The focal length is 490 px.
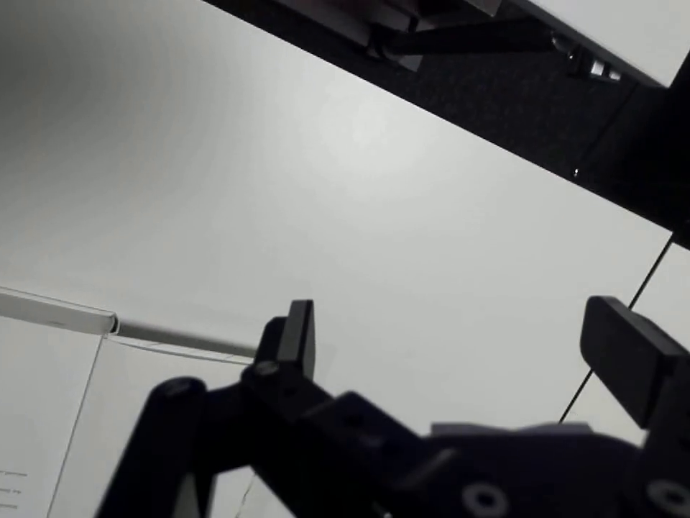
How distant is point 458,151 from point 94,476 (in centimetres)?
46.2

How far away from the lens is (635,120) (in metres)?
1.416

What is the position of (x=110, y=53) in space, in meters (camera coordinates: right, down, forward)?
(-0.176, -0.154, 0.371)

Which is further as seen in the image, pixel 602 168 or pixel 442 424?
pixel 602 168

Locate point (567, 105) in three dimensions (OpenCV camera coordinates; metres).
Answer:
(0.615, -0.424, 1.351)

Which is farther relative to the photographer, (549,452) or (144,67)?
(144,67)

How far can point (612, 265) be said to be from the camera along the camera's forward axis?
0.566 metres

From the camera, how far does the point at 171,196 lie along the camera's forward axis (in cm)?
41.9

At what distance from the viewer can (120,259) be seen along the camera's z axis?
1.401 feet

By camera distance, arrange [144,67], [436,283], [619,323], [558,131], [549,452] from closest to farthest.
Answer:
[549,452] → [619,323] → [144,67] → [436,283] → [558,131]

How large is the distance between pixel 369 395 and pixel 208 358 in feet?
0.628

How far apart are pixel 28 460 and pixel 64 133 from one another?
0.298m

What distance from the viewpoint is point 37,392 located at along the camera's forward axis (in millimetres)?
430

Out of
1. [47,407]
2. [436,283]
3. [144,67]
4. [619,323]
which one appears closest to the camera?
[619,323]

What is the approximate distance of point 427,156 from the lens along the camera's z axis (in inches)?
18.23

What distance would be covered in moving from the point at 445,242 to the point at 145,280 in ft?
0.949

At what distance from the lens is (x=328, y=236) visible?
46.7 cm

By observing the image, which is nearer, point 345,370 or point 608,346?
point 608,346

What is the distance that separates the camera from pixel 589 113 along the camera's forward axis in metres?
1.376

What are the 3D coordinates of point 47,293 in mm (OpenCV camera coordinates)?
(-253, 30, 422)

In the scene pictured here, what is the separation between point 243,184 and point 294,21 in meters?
0.805

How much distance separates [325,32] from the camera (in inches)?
43.88

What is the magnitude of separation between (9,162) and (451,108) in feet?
3.531
